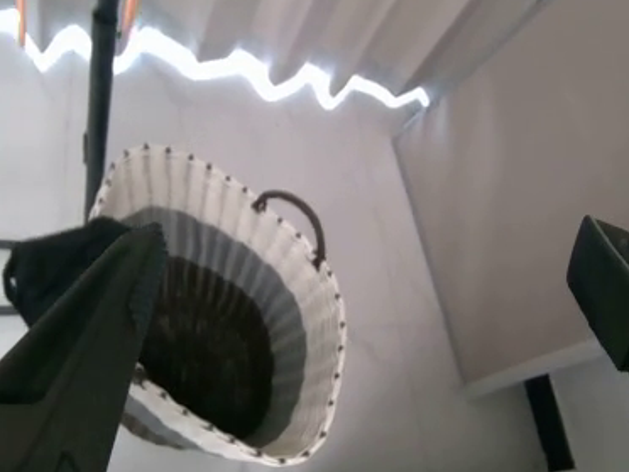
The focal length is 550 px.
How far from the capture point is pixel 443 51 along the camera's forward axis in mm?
1605

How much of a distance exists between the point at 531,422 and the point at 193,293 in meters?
0.996

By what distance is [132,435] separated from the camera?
1066 millimetres

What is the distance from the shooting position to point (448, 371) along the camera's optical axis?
4.750 feet

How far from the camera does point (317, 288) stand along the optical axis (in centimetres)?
89.6

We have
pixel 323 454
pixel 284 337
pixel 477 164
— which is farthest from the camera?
pixel 477 164

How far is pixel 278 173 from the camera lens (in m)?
1.493

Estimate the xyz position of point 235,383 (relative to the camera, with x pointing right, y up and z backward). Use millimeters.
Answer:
(-167, -312, -1154)

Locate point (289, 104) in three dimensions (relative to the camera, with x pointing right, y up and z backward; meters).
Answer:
(-0.073, 0.387, -1.615)

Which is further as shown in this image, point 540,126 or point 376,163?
point 376,163

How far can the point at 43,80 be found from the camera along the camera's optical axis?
133.0 cm

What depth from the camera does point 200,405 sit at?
1.138 m

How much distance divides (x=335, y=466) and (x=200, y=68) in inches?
42.96

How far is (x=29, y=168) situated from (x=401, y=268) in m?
0.958

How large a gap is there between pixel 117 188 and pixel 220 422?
1.765 ft

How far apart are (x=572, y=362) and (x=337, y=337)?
0.648 meters

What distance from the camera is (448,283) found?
150.6 cm

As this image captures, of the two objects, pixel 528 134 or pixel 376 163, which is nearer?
pixel 528 134

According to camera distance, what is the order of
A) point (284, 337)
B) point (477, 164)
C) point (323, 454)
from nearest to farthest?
point (284, 337)
point (323, 454)
point (477, 164)

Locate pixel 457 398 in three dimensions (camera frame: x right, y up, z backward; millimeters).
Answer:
(376, -428, -1421)

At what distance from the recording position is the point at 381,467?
4.125ft

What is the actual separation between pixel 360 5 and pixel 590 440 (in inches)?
48.70

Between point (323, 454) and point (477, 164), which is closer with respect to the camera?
point (323, 454)
